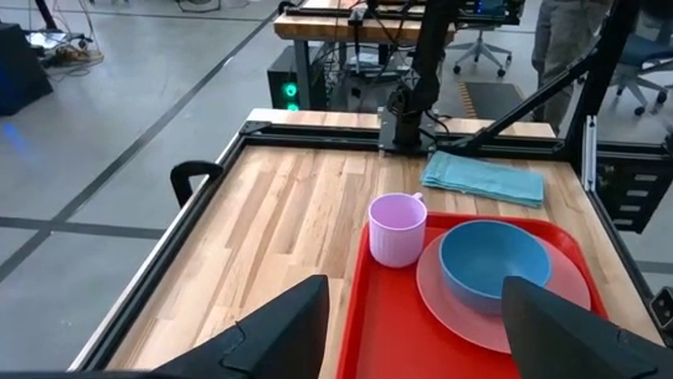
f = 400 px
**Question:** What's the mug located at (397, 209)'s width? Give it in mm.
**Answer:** Approx. 82 millimetres

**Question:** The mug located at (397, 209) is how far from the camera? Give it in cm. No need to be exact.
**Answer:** Approx. 64 centimetres

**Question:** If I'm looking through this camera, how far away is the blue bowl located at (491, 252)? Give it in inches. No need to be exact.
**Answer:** Approx. 25 inches

